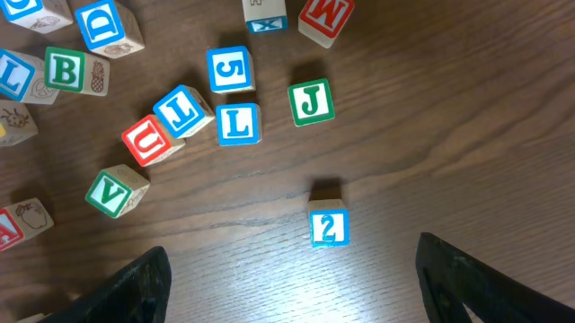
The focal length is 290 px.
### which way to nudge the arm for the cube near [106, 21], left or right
left

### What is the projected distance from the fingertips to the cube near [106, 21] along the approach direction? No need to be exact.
0.16m

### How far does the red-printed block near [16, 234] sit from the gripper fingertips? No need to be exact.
0.26m

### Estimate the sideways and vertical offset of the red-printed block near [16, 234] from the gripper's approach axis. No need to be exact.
left by 0.22m, down by 0.08m

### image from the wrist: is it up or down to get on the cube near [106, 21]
up

